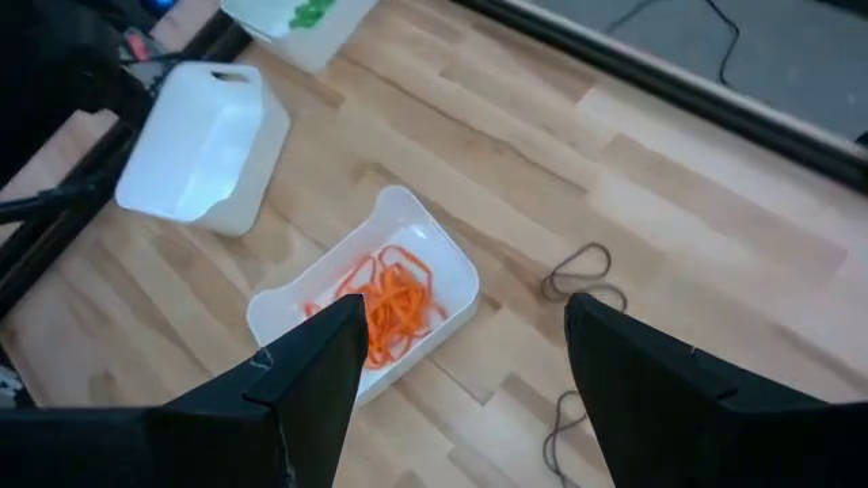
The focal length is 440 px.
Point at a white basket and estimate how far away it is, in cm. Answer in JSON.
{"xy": [206, 153], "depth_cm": 59.1}
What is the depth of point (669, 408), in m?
0.07
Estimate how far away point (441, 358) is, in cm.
43.7
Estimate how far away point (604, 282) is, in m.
0.42
